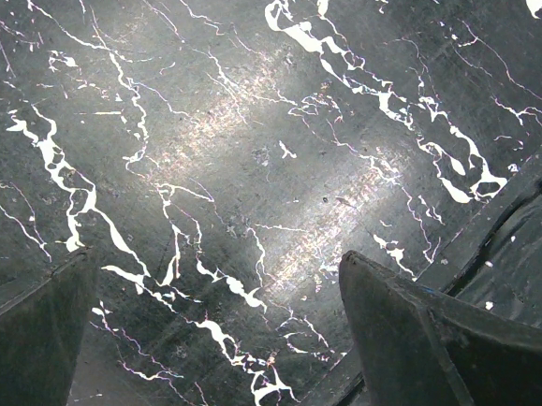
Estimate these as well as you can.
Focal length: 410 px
Looking through the camera, the spot at pixel (347, 80) is about three hundred two millimetres away.
From the look of it, the spot at pixel (386, 386) is one hundred eleven millimetres from the camera.
From the viewpoint of this photo, the spot at pixel (423, 91) is three hundred eleven millimetres away.
The distance between the lens and the spot at pixel (21, 240) is two hundred fifty-seven millimetres.
